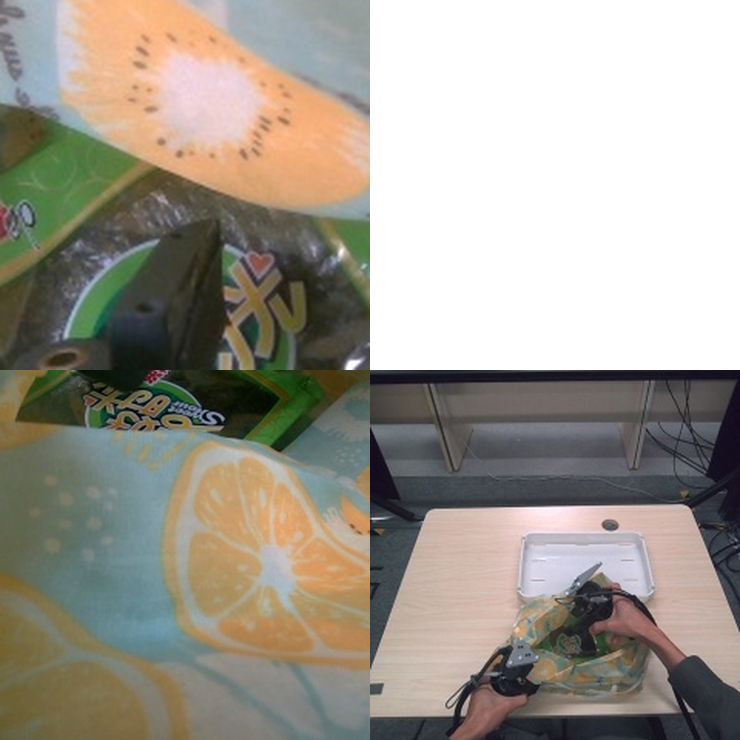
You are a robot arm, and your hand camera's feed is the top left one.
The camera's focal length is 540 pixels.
**Question:** How much distance separates the camera from pixel (43, 173)? No need to be exact.
**Answer:** I'd estimate 0.14 m.

**Question:** In this image, is pixel (210, 299) over 0.04 m away from the camera? Answer yes or no.
**Answer:** yes

**Question:** Quick one: depth of pixel (243, 279)? No need to be exact.
**Answer:** Looks like 0.12 m.

**Question:** how far is it pixel (210, 299) to pixel (53, 223)
No need to be exact.
**Answer:** 0.06 m

**Question:** Tell me whether pixel (55, 282) is closer to the camera than pixel (210, 307). Answer yes or no.
**Answer:** no

**Question:** pixel (53, 223) further from lens than pixel (146, 322)
Answer yes or no.
**Answer:** yes

